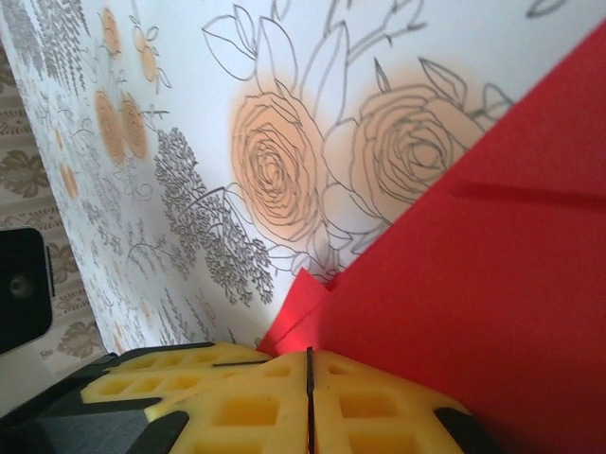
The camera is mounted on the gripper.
What is the distance between the spot at pixel column 315, row 130 and the spot at pixel column 237, row 127, measured point to point?
(A) 60 mm (B) 32 mm (C) 18 mm
Answer: (B) 32 mm
Could you figure out which of the spot at pixel column 51, row 156 and the spot at pixel column 315, row 130 is farther away?
(A) the spot at pixel column 51, row 156 (B) the spot at pixel column 315, row 130
Answer: (A) the spot at pixel column 51, row 156
How far back from the lens is the spot at pixel column 263, row 136?
(A) 95 mm (B) 60 mm (C) 37 mm
Answer: (A) 95 mm
For this image, is the spot at pixel column 455, row 18 less than 100 mm away from the camera?
(A) No (B) Yes
Answer: (B) Yes
what is distance between the spot at pixel column 263, row 136 and the spot at pixel column 455, row 18
(A) 32 mm (B) 54 mm
Answer: (B) 54 mm
Now find how far the spot at pixel column 51, row 156 is from the spot at pixel column 493, row 151.
(A) 249 mm (B) 459 mm (C) 135 mm
Answer: (B) 459 mm
What is the distance between the camera and the spot at pixel column 305, row 372?
(A) 76 mm (B) 48 mm
Answer: (A) 76 mm
